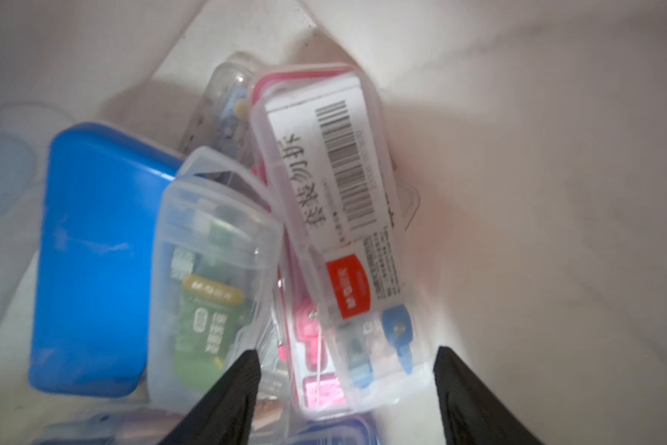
Which is closer to your fingertips, the blue box at 95,255 or the green label at 208,281? Use a full sentence.
Comparing the blue box at 95,255 with the green label at 208,281, the fingertips are nearer to the green label.
